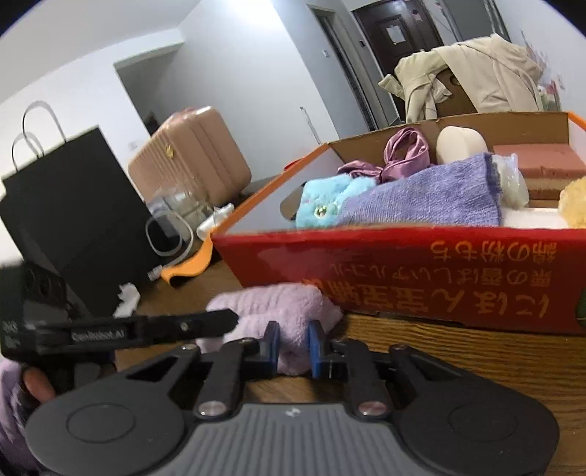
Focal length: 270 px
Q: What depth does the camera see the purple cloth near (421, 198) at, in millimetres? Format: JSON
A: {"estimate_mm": 156}
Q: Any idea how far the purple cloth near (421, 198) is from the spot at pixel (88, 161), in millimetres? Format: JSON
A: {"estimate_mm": 553}
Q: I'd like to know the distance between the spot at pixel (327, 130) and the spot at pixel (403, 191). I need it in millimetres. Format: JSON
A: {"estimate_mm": 2715}
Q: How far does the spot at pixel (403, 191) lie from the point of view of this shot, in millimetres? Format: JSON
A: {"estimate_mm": 167}
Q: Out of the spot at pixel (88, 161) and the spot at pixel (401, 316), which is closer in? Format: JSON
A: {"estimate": "spot at pixel (401, 316)"}
